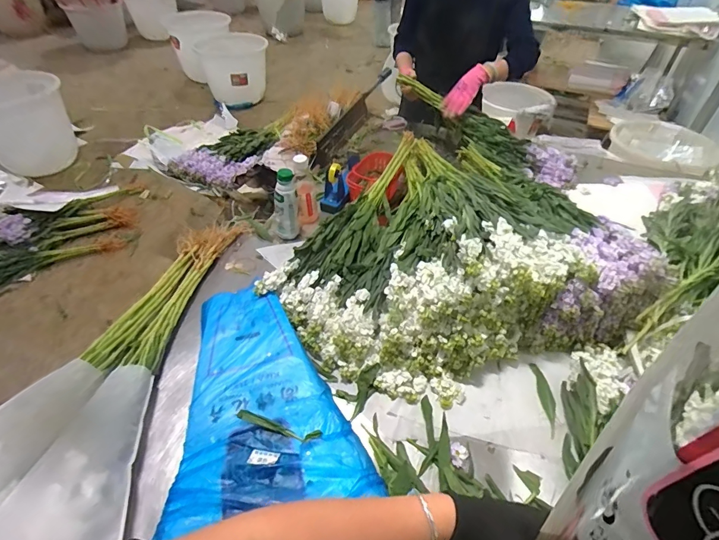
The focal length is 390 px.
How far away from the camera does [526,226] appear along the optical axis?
0.793 metres

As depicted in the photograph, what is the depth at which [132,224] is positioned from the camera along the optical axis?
97.27 inches

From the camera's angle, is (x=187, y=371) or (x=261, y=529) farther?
(x=187, y=371)

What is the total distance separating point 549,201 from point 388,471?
0.718 metres

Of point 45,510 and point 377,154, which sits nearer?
point 45,510

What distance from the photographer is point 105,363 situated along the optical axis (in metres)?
0.779

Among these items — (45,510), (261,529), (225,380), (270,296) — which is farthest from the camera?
(270,296)

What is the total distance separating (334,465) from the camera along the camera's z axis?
0.632 metres

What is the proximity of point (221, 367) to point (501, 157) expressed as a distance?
110.2cm

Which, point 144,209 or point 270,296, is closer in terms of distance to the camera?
point 270,296

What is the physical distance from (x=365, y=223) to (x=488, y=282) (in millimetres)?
387

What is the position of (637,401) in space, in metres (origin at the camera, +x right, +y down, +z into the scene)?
(0.208, 0.098, 0.293)

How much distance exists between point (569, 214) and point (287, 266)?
671mm

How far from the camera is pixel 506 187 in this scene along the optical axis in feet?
3.467

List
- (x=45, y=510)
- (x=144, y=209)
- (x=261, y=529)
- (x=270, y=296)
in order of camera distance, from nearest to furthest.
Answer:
1. (x=261, y=529)
2. (x=45, y=510)
3. (x=270, y=296)
4. (x=144, y=209)

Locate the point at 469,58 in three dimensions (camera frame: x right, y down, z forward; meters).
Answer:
(0.408, -0.782, 1.444)

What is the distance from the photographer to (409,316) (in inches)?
31.16

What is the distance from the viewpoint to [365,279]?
906 millimetres

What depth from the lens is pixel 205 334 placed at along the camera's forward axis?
81.1 cm

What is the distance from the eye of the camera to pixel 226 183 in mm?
1677

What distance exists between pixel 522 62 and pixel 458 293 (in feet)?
3.490

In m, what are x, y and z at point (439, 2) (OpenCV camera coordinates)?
(0.285, -0.951, 1.390)

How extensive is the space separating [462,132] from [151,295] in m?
1.089
